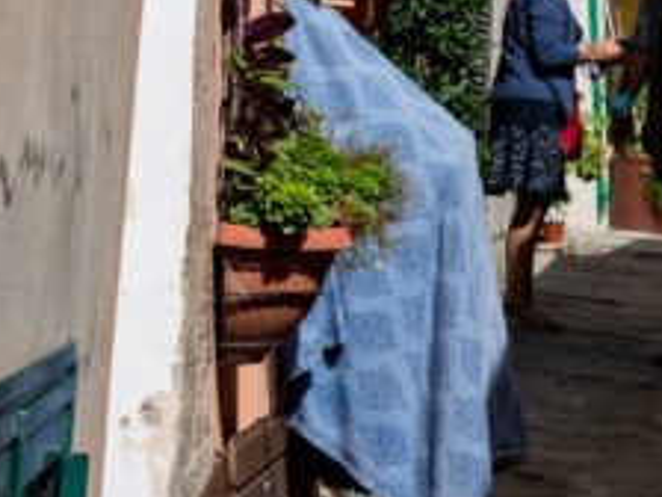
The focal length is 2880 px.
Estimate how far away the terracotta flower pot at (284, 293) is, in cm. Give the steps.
Edges: (255, 227), (255, 358)
Real size ≈ 19.7 cm
Size in the image = 358 - 227 = 131 px
Depth = focal length * real size / size in the image = 2880 * 19.7 / 131 = 433.1 cm
